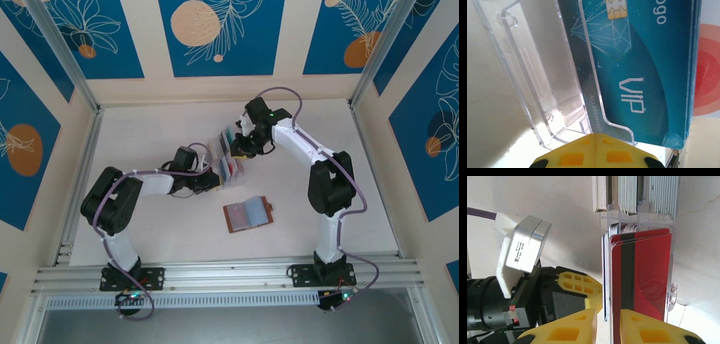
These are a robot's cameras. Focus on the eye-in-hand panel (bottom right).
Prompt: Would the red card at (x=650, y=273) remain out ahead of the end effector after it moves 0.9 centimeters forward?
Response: yes

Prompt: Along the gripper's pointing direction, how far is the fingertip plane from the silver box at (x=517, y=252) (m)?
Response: 0.059 meters

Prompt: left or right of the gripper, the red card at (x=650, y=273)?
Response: right

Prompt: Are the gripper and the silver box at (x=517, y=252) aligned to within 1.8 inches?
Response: no

